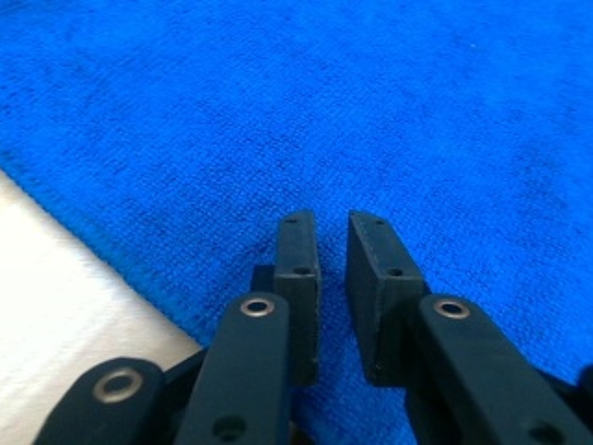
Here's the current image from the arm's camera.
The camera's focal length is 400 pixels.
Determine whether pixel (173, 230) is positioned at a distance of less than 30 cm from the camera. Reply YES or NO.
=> YES.
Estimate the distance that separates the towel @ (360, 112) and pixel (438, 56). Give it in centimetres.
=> 4.9 cm.
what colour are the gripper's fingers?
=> the gripper's fingers are black.
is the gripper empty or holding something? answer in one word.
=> empty
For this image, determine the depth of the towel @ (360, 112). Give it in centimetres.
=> 16.7 cm.
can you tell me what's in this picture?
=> a black two-fingered gripper is over a bright blue cloth lying on a pale surface.
